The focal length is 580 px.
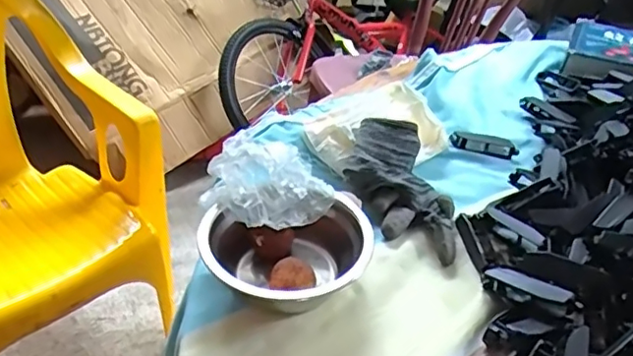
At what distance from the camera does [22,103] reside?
2.18 metres

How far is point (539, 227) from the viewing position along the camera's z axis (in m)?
0.53

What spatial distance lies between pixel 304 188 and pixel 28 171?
1010 mm

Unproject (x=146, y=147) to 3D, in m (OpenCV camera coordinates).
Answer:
(-0.337, -0.062, 1.160)

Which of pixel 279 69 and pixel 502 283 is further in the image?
pixel 279 69

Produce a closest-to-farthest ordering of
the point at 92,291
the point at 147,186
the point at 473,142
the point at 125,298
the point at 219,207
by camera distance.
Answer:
the point at 219,207 < the point at 473,142 < the point at 92,291 < the point at 147,186 < the point at 125,298

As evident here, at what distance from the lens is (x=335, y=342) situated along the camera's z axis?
444mm

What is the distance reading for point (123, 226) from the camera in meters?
1.15

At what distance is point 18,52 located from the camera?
1.80 m

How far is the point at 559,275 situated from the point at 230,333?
268 mm

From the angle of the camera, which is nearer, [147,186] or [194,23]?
[147,186]

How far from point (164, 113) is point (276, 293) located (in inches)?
66.22

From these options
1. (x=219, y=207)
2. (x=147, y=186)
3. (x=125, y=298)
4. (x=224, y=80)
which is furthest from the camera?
(x=224, y=80)

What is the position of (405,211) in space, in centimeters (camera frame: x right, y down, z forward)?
(8.3, 3.2, 54.7)

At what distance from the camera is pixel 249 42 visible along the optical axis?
6.969 ft

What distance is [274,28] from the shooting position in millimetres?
2173

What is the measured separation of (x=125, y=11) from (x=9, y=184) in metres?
1.04

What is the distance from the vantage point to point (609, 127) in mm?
617

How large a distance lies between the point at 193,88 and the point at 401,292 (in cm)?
172.5

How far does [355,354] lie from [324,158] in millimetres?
229

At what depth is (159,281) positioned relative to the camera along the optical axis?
1.11m

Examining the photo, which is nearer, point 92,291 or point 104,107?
point 92,291

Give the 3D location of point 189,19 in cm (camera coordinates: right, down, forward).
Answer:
(-47.0, -58.6, 215.1)
